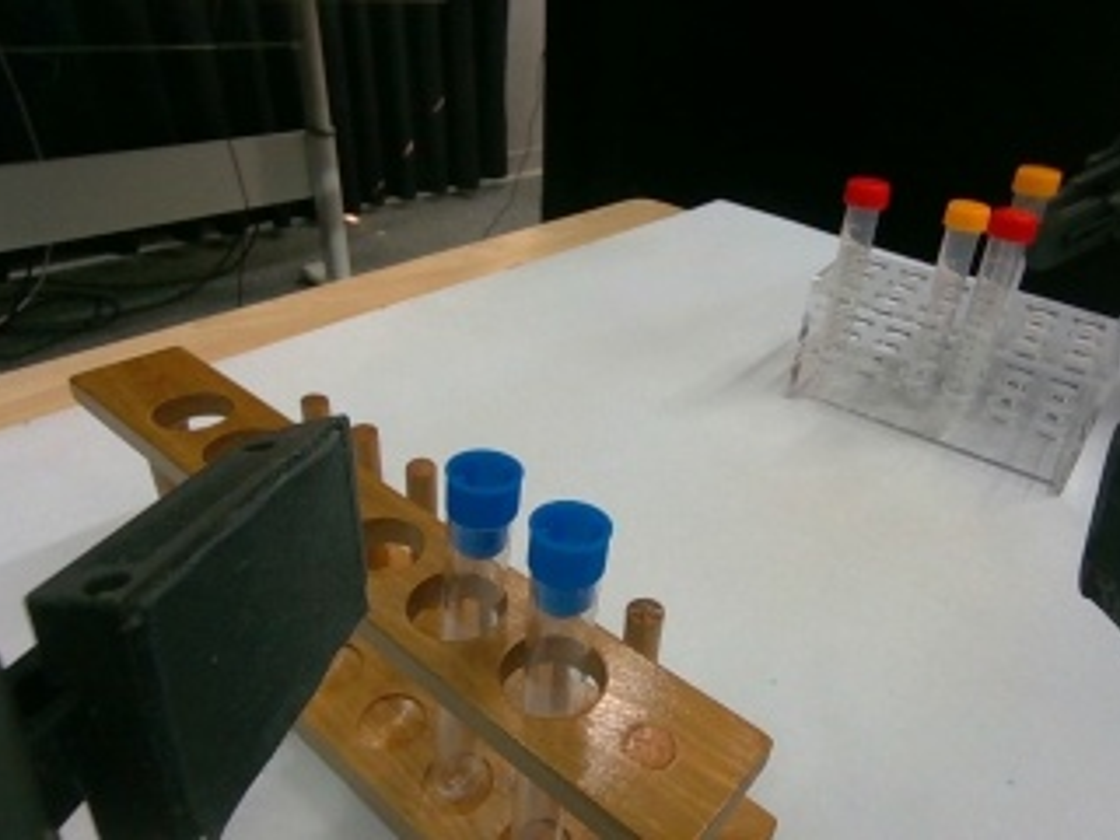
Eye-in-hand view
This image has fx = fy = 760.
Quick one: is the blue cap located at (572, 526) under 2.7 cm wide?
yes
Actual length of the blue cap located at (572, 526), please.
2.2 cm
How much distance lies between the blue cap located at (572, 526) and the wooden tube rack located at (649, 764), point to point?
4.8 cm
